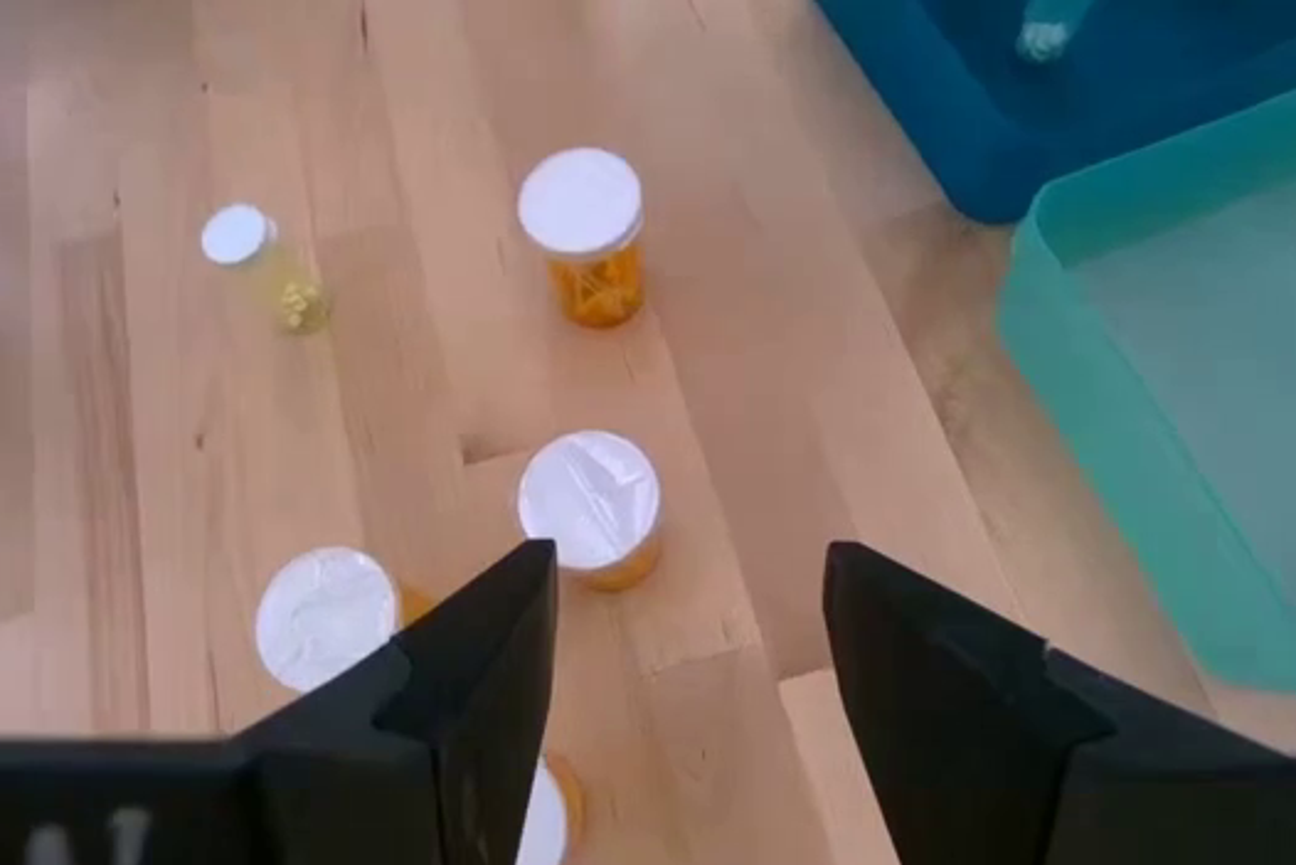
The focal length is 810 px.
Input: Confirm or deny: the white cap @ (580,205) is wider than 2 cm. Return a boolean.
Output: true
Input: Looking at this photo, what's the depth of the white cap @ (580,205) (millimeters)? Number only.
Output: 291
